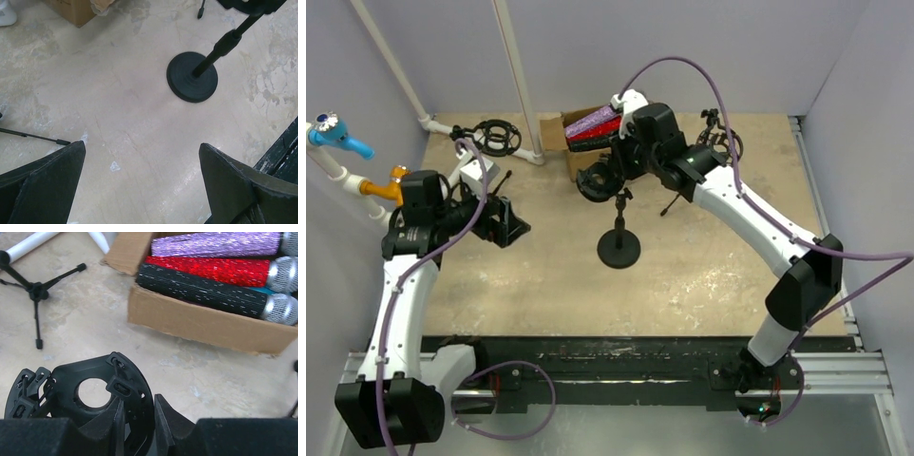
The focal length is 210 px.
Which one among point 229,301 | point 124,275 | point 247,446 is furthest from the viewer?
point 124,275

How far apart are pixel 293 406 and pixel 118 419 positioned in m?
0.390

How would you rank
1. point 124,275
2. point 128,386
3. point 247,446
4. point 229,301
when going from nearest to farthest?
point 247,446 < point 128,386 < point 229,301 < point 124,275

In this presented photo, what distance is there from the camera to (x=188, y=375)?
0.394 meters

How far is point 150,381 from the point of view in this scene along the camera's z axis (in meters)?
0.396

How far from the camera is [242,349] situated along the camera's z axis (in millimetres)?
317

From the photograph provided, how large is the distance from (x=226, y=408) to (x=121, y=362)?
0.305m

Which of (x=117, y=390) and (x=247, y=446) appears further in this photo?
(x=117, y=390)

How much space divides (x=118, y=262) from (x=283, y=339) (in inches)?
10.38

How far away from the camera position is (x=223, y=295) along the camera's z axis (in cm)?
28.8

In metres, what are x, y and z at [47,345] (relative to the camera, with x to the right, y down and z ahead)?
(-0.218, 0.003, 0.429)

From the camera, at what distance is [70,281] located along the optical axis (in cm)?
46.6

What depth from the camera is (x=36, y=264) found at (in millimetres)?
485

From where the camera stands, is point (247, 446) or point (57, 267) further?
point (57, 267)

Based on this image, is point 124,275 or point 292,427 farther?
point 124,275

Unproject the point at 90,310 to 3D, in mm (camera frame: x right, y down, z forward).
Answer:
(-128, -72, 443)

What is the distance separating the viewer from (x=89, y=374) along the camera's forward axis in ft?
0.489

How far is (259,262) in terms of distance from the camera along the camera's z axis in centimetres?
29.0

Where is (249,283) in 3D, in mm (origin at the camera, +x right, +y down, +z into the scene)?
(144, -86, 295)

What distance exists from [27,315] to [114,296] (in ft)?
0.659

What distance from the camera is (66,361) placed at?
0.417 meters

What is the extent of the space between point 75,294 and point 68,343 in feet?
0.379

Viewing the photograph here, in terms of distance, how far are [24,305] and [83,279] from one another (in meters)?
0.149
